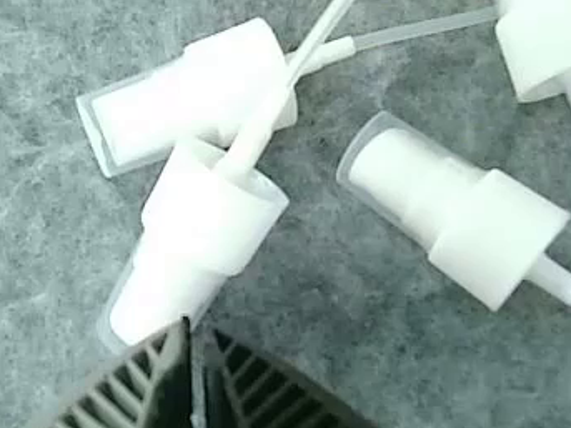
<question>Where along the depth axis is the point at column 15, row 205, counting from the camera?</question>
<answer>Roughly 15.3 cm.</answer>
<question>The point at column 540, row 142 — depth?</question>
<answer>The point at column 540, row 142 sits about 15.5 cm away.</answer>
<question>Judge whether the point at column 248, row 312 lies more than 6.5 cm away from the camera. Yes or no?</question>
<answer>Yes</answer>
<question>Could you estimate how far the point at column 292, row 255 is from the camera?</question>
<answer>Around 15.2 cm.</answer>
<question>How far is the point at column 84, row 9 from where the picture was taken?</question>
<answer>The camera is 16.1 cm from the point at column 84, row 9.</answer>
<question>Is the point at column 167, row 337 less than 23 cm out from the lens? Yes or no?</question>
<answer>Yes</answer>
